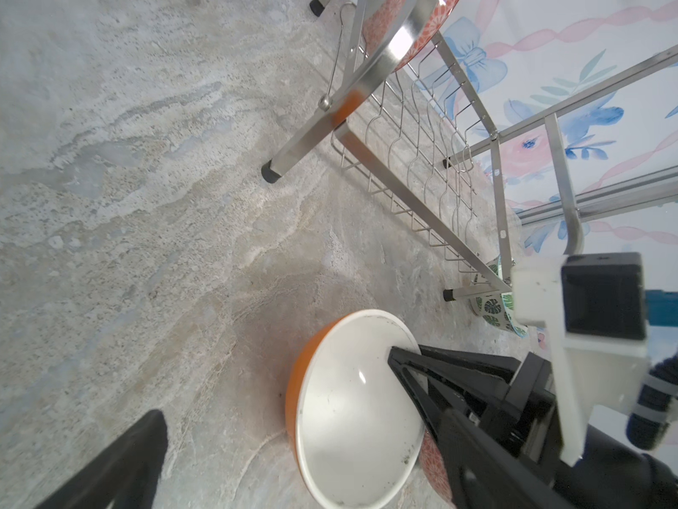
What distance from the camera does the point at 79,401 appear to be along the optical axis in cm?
12.5

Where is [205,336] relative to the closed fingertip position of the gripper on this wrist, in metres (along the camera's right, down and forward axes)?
(-0.075, -0.003, 0.083)

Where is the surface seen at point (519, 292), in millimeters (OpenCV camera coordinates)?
(89, 18, 153)

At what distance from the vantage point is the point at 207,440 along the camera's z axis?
0.536 ft

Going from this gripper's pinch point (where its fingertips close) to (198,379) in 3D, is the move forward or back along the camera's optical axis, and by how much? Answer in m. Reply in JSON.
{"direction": "forward", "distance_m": 0.074}

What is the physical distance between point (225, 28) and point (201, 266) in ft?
0.643

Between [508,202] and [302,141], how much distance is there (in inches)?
31.89

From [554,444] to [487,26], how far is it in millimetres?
541

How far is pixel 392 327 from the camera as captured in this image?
219mm

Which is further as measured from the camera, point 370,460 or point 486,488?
point 370,460

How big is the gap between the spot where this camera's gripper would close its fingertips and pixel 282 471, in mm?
139

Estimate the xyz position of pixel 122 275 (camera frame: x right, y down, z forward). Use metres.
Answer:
(-0.123, 0.011, 0.148)

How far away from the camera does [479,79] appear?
21.68 inches

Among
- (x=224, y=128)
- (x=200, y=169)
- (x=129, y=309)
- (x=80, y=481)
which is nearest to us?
(x=80, y=481)

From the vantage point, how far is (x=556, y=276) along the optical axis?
0.469ft

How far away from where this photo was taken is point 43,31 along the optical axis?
0.471ft

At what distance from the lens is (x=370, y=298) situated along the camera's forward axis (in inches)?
11.95

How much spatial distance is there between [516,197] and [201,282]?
0.868m

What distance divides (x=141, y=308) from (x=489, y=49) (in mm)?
607

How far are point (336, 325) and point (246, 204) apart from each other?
4.42 inches

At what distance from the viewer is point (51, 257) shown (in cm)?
12.8

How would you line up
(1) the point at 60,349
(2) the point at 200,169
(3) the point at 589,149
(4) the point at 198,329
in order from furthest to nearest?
1. (3) the point at 589,149
2. (2) the point at 200,169
3. (4) the point at 198,329
4. (1) the point at 60,349

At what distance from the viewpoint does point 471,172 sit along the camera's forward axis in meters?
0.625

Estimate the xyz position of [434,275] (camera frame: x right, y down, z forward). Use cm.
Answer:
(13.0, 2.9, 41.8)

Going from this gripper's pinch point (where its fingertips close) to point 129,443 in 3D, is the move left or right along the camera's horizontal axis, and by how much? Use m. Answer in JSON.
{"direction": "left", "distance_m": 0.044}

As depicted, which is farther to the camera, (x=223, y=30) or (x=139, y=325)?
(x=223, y=30)

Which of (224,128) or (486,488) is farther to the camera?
(224,128)
